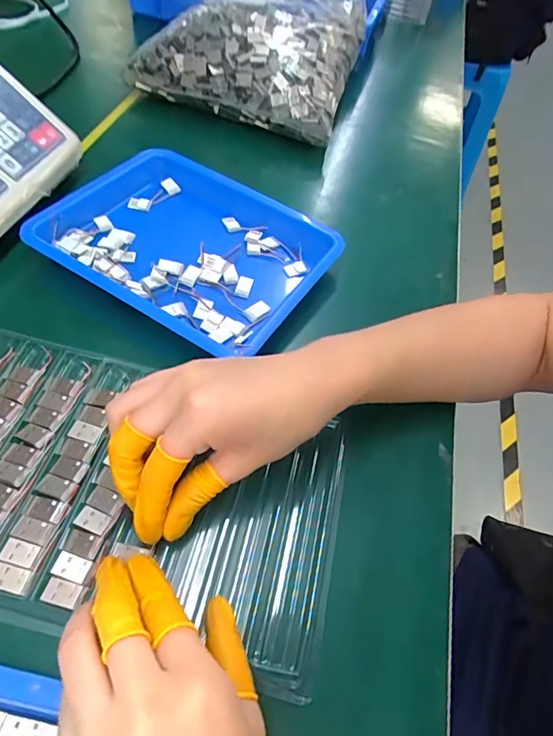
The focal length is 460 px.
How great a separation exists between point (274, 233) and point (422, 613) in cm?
31.6

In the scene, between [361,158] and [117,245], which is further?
[361,158]

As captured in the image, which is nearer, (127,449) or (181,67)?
(127,449)

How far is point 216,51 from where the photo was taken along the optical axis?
1.554ft

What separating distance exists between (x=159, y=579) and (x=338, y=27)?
0.584 meters

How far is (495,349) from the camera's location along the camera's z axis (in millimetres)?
328

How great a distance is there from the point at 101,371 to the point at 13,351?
0.060 meters

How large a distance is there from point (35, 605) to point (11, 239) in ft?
0.856

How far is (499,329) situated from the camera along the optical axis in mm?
328

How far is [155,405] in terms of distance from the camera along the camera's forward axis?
0.234m

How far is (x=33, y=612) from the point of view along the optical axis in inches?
9.15

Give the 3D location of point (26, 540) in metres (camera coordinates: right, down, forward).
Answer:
(-0.134, 0.092, 0.247)

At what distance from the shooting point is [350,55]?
545 millimetres

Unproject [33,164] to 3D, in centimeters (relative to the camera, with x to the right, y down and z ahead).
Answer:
(-19.9, -16.6, 37.9)

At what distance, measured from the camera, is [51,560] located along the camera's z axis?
0.802 feet

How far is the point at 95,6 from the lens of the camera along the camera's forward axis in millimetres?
713

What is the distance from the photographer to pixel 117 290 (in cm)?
33.2

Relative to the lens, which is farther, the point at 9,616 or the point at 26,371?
the point at 26,371

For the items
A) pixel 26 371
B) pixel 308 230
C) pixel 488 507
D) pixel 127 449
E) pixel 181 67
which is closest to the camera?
pixel 127 449

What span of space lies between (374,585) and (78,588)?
6.36 inches

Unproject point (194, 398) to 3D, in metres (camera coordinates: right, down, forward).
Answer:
(-0.038, 0.014, 0.217)

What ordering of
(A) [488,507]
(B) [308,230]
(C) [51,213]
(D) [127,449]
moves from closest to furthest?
(D) [127,449], (C) [51,213], (B) [308,230], (A) [488,507]

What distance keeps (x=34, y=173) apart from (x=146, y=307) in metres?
0.166
